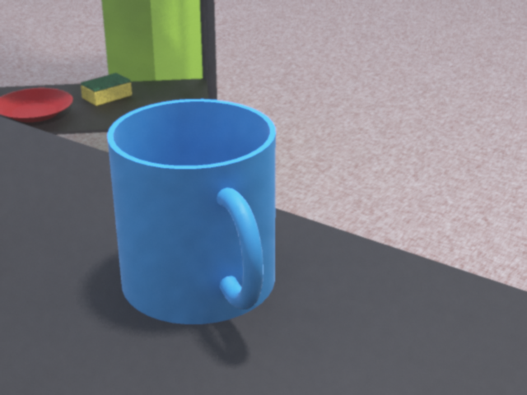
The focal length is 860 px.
### What's the camera depth reading for the mug at pixel (194, 208), in cm? Tell me briefly.
The mug at pixel (194, 208) sits about 43.1 cm away.

### Tell me the distance between the camera and the point at (179, 133). Answer in cm. Tell me briefly.
It's roughly 50.4 cm from the lens.

### what depth is the point at (253, 206) at
Answer in cm. Tell me briefly.
About 44.6 cm.

### In three-dimensional space, how far apart are the mug at pixel (194, 208) and the point at (232, 49), in cm? Tell me briefly.
250.7 cm or so.

### Work out how far the point at (265, 186) is from the camera's viewpoint. Answer in cm. Tell me briefly.
Roughly 45.1 cm.

### What's the camera depth reading for the point at (284, 196), in cm? Tell me briefly.
Roughly 198.8 cm.

### camera to the point at (176, 150) distance pls
Answer in cm. Tell me briefly.
50.8 cm from the camera.

